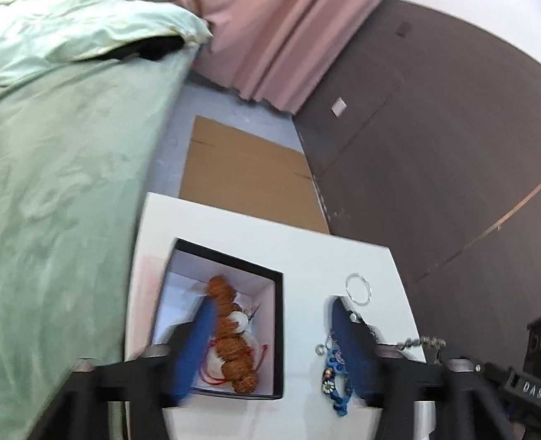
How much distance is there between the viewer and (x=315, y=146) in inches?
56.10

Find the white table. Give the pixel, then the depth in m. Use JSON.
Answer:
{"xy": [310, 249], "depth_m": 0.359}

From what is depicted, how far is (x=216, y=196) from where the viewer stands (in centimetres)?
95.3

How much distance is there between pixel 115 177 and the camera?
0.27 metres

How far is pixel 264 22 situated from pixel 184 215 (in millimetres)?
1398

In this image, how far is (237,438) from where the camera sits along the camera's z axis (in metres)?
0.16

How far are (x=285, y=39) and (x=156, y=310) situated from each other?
154.1 centimetres

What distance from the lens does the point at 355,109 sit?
1.17 meters

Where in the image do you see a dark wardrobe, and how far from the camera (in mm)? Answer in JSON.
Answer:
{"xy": [455, 154], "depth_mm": 669}

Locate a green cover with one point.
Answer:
[40,195]

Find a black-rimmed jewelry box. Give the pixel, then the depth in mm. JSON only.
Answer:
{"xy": [277, 320], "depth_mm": 207}

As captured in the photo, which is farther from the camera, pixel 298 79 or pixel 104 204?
pixel 298 79

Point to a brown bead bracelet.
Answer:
(233, 337)

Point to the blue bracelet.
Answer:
[336, 378]

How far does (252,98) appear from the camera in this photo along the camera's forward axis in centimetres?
154.5

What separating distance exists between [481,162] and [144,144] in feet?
2.88

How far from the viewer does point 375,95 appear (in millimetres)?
1051

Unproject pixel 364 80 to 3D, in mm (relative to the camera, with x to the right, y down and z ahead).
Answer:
(492, -742, 1138)

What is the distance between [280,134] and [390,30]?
0.94 meters

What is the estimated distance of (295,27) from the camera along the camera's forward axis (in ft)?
3.81

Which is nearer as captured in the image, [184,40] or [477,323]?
[477,323]

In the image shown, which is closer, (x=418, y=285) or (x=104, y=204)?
(x=104, y=204)

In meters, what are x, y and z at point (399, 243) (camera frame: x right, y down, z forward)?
(0.455, 0.077, 0.821)
